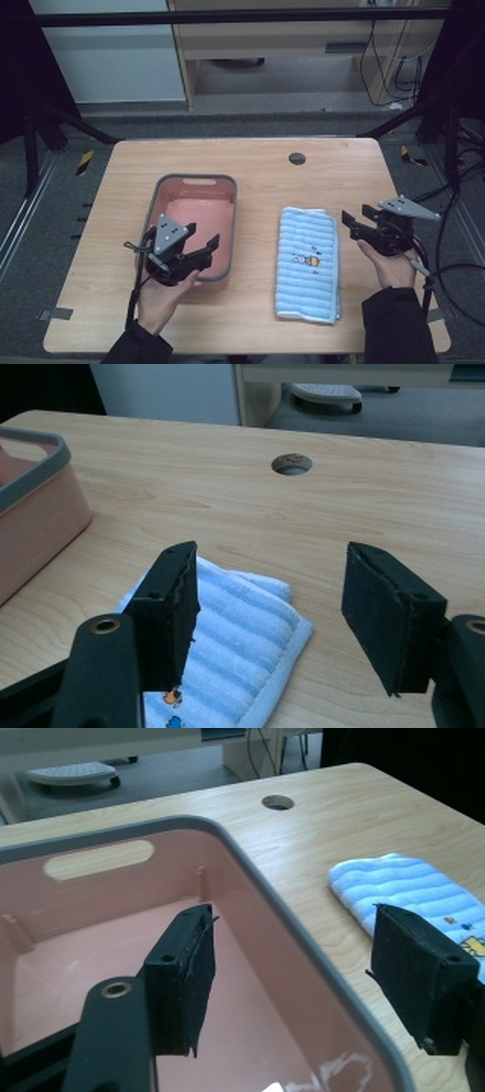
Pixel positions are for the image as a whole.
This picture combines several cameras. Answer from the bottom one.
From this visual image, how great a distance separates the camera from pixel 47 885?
0.885 ft

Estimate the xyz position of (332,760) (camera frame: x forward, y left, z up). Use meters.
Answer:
(1.405, -0.393, 0.648)

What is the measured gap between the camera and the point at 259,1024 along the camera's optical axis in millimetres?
241

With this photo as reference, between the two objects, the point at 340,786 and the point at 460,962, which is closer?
the point at 460,962

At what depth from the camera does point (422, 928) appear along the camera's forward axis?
8.0 cm

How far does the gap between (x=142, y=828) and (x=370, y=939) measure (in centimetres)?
22.6

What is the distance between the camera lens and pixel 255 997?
256 mm

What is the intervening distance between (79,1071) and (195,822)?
0.25 m

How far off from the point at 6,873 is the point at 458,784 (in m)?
1.18

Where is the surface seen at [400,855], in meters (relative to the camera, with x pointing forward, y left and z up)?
(0.377, -0.186, 0.063)

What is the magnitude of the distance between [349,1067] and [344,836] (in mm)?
328

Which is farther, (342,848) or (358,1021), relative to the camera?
(342,848)

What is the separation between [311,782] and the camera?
0.55m

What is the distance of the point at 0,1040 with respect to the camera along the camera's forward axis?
0.21 metres

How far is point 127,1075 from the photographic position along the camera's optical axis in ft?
0.15

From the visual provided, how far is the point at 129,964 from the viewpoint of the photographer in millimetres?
279

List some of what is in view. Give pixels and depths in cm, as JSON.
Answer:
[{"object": "towel", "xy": [423, 888], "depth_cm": 33.1}]

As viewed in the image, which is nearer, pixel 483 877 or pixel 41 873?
pixel 41 873
